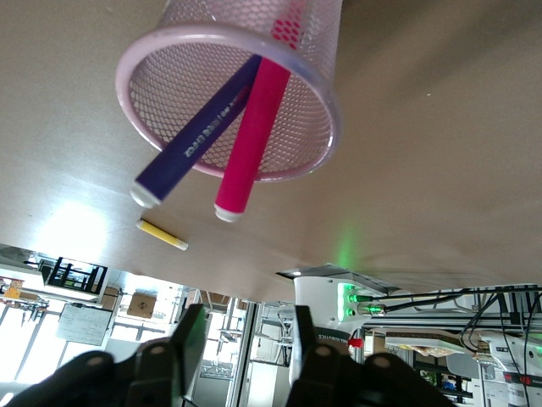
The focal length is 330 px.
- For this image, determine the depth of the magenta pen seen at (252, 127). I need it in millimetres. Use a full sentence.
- From the lens, the magenta pen seen at (252, 127) is about 142 mm away.
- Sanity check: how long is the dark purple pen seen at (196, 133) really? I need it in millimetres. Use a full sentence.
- The span of the dark purple pen seen at (196, 133) along its longest direction is 76 mm.
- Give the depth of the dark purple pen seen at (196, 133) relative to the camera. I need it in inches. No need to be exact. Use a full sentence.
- In camera coordinates, the dark purple pen seen at (196, 133) has a depth of 5 in.
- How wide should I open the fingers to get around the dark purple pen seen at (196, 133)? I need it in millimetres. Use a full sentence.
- In reality, the dark purple pen seen at (196, 133) is 12 mm wide.
